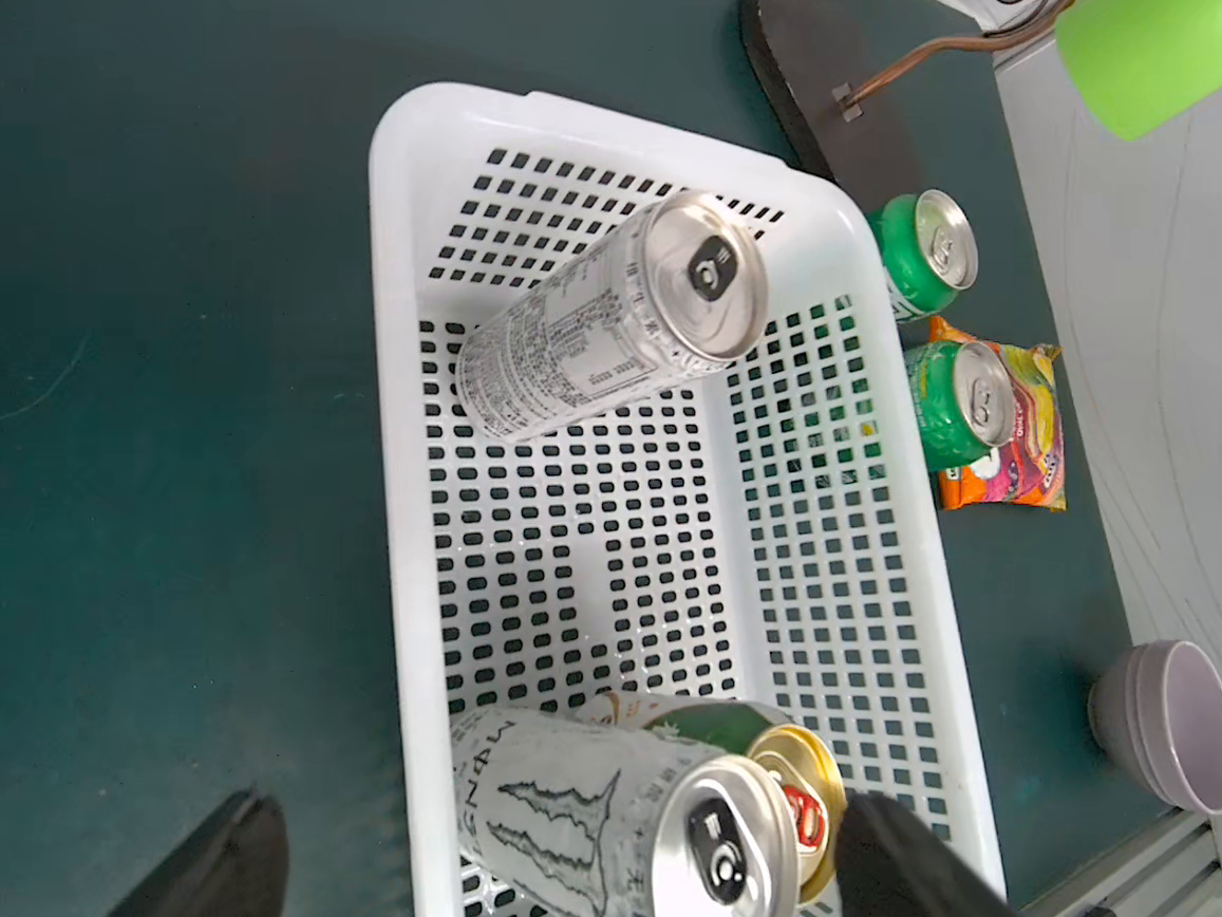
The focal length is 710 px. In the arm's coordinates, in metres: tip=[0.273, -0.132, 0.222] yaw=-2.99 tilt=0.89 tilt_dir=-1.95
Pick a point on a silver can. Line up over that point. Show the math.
Silver can: at (649, 311)
Where the gripper would land: (273, 715)
Error right in the image: about 0.071 m
Error up in the image: about 0.115 m
Image right, in the arm's axes = (cos(yaw), sin(yaw)) = (cos(-2.99), sin(-2.99)) = (-0.989, -0.151)
Image up, in the arm's axes = (-sin(yaw), cos(yaw)) = (0.151, -0.989)
Move = error right * image right + error up * image up = 0.071 * (-0.989, -0.151) + 0.115 * (0.151, -0.989) = (-0.053, -0.124) m
New position = tip + move = (0.273, -0.132) + (-0.053, -0.124) = (0.220, -0.256) m
Length of the move = sqrt((-0.053)^2 + (-0.124)^2) = 0.135 m
Lined up before moving (within 0.02 m)? 0.135 >= 0.02, so no
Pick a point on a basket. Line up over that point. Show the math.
Basket: at (705, 544)
Where the gripper would land: (273, 715)
Error right in the image: about 0.213 m
Error up in the image: about 0.072 m
Image right, in the arm's axes = (cos(yaw), sin(yaw)) = (cos(-2.99), sin(-2.99)) = (-0.989, -0.151)
Image up, in the arm's axes = (-sin(yaw), cos(yaw)) = (0.151, -0.989)
Move = error right * image right + error up * image up = 0.213 * (-0.989, -0.151) + 0.072 * (0.151, -0.989) = (-0.200, -0.103) m
New position = tip + move = (0.273, -0.132) + (-0.200, -0.103) = (0.073, -0.235) m
Length of the move = sqrt((-0.200)^2 + (-0.103)^2) = 0.225 m
Lined up before moving (within 0.02 m)? 0.225 >= 0.02, so no
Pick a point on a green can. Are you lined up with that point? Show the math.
Green can: at (965, 404)
Where the gripper would land: (273, 715)
Error right in the image: about 0.295 m
Error up in the image: about 0.131 m
Image right, in the arm's axes = (cos(yaw), sin(yaw)) = (cos(-2.99), sin(-2.99)) = (-0.989, -0.151)
Image up, in the arm's axes = (-sin(yaw), cos(yaw)) = (0.151, -0.989)
Move = error right * image right + error up * image up = 0.295 * (-0.989, -0.151) + 0.131 * (0.151, -0.989) = (-0.272, -0.174) m
New position = tip + move = (0.273, -0.132) + (-0.272, -0.174) = (0.001, -0.306) m
Length of the move = sqrt((-0.272)^2 + (-0.174)^2) = 0.323 m
Lined up (within 0.02 m)? 0.323 >= 0.02, so no
